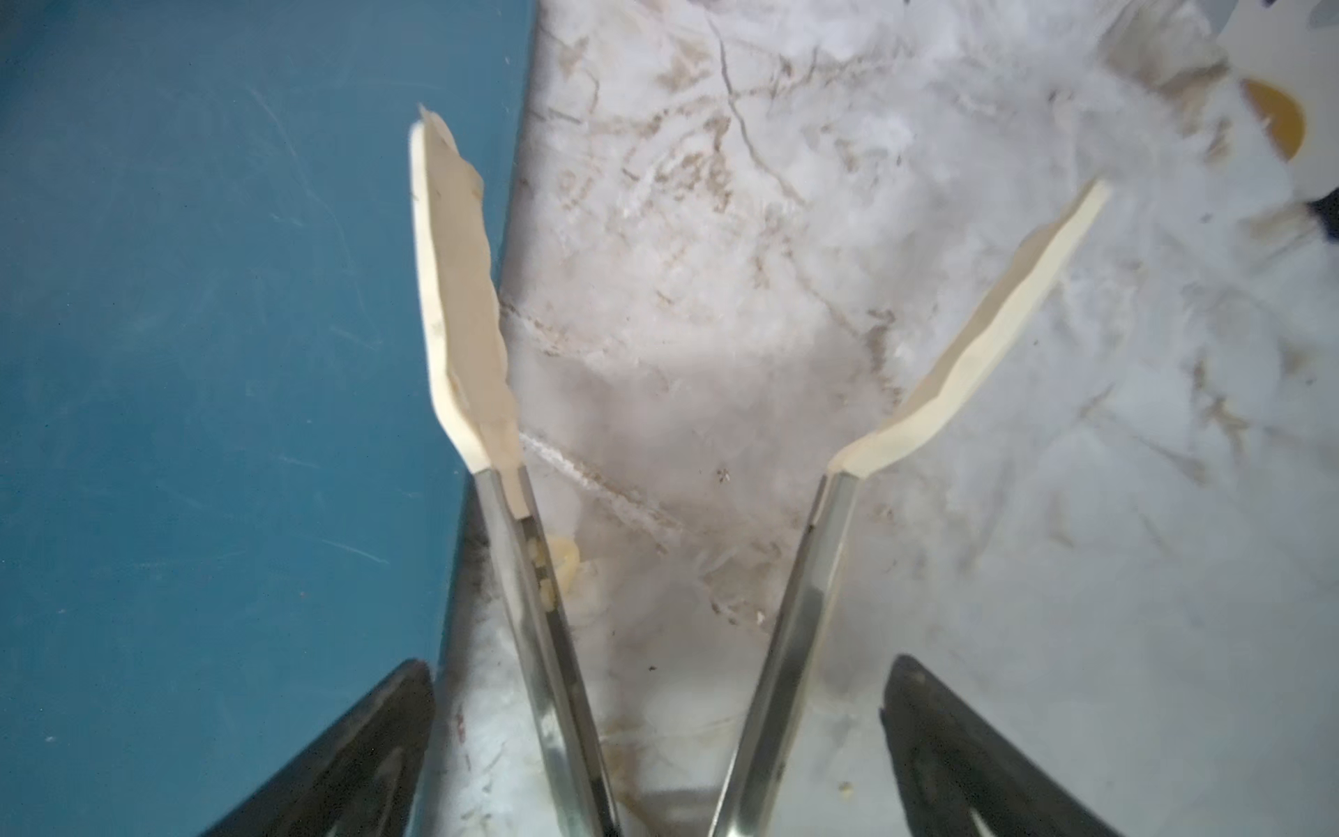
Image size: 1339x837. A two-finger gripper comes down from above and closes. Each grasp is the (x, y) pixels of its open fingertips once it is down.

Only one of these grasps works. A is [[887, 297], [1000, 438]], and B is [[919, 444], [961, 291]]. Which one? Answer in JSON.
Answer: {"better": "A", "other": "too_narrow"}

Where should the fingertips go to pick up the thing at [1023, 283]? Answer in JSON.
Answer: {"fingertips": [[892, 332], [986, 405]]}

